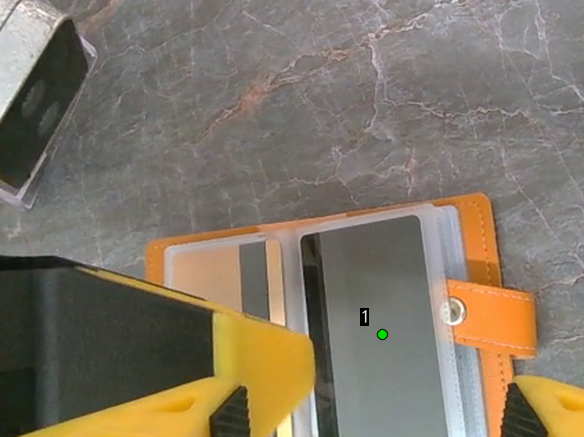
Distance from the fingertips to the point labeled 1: 11.2cm.
